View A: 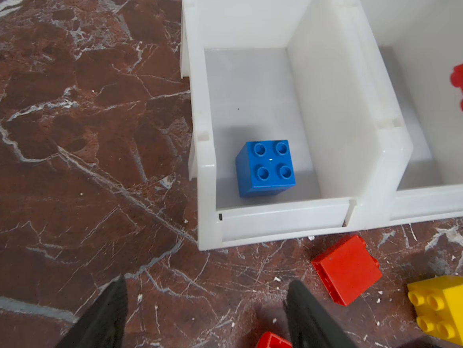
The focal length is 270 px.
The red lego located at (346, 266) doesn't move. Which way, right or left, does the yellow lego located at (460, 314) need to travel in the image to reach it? Left
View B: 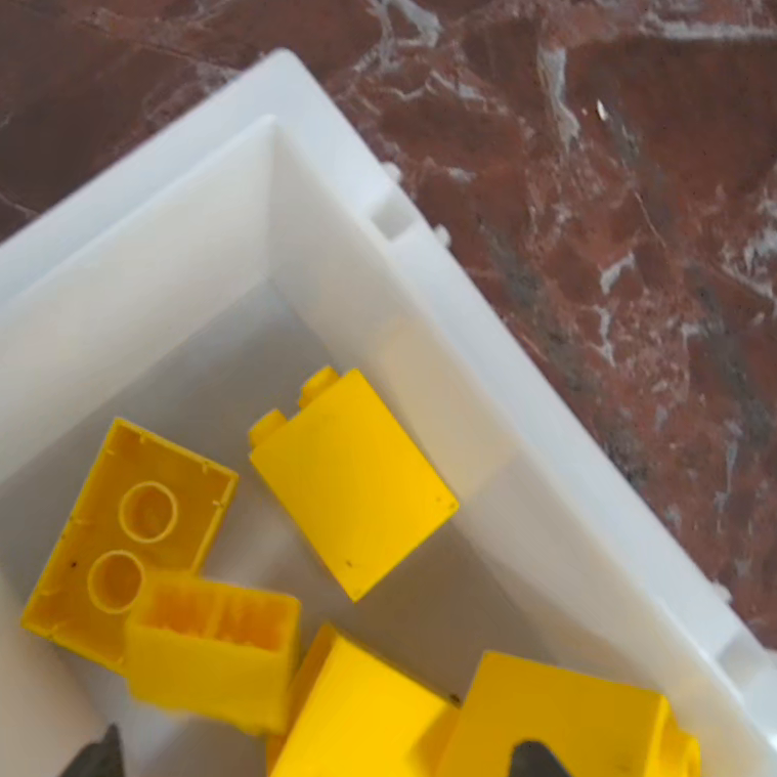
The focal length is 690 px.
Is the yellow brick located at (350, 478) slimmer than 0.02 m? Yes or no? No
